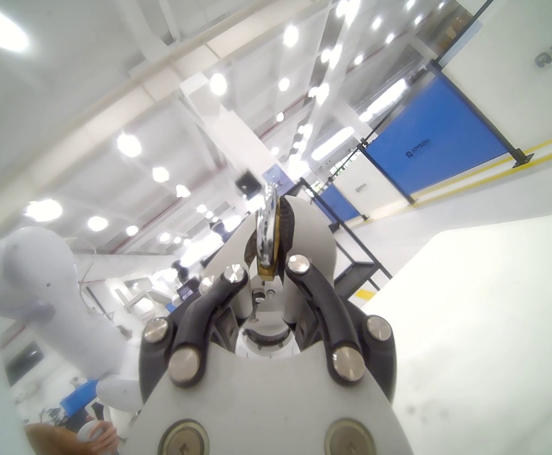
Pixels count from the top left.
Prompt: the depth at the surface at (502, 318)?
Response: 0.30m.

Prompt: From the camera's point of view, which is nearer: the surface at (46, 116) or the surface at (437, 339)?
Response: The surface at (437, 339).

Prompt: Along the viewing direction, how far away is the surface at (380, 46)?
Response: 5.38m.

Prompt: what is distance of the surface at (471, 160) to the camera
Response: 2.13m.

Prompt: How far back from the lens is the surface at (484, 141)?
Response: 1.91m.

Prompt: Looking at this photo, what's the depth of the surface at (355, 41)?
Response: 4.64m.

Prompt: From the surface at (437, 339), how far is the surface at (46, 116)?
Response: 4.84m.

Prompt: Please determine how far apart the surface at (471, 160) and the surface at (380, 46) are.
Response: 5.33m.

